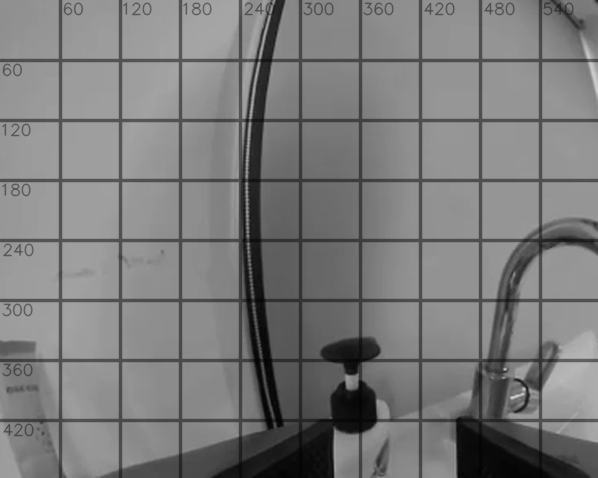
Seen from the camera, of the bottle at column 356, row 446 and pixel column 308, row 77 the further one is pixel column 308, row 77.
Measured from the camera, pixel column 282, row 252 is 37.1 centimeters away.
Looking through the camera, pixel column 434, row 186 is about 41.5 centimeters away.
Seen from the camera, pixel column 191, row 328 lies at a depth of 19.8 centimeters.
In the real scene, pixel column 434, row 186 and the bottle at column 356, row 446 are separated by 43.6 centimeters, point to point.
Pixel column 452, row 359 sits 37.8 centimeters from the camera.
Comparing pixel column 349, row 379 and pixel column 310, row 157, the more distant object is pixel column 310, row 157.
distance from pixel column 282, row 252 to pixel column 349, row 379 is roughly 25.2 centimeters
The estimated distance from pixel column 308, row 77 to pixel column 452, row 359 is 58.4 centimeters.
